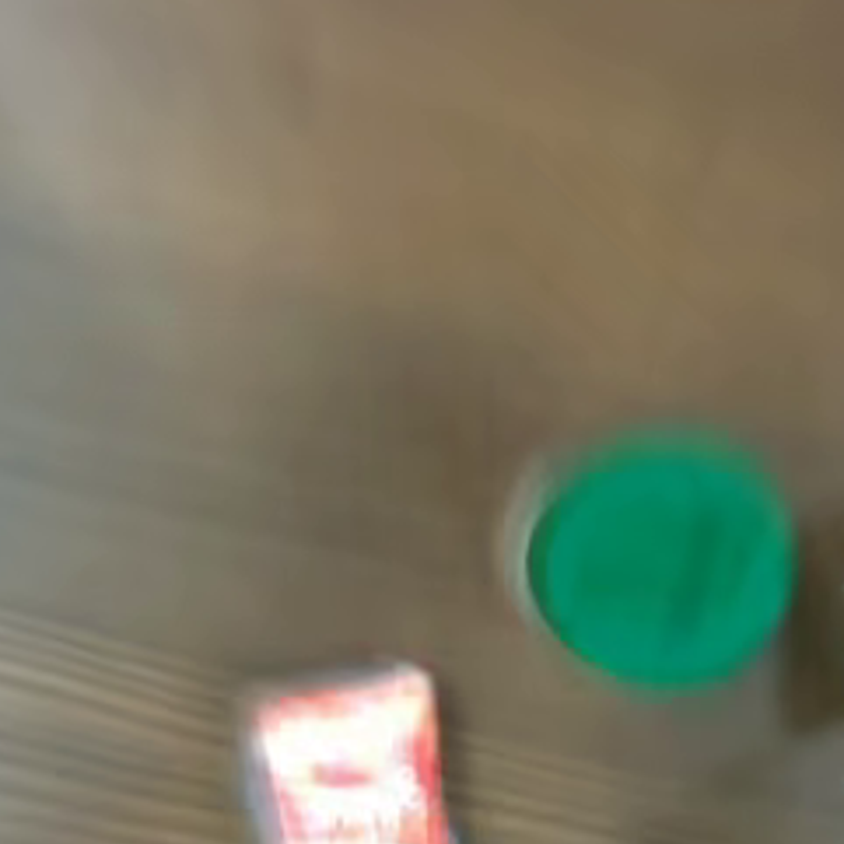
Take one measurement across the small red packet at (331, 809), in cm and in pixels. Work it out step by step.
True size ≈ 5.3 cm
Opposite edges: (255, 822), (442, 791)
Apparent size = √((442 − 255)² + (822 − 791)²) = 190 px
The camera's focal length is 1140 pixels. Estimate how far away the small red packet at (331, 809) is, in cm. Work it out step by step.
Depth = focal length × true size / apparent size = 1140 × 5.3 / 190 = 31.8 cm
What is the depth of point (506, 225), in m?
0.348
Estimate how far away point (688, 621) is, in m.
0.276
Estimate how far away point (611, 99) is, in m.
0.351
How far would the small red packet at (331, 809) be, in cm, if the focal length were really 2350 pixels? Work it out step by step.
Depth = focal length × true size / apparent size = 2350 × 5.3 / 190 = 65.6 cm
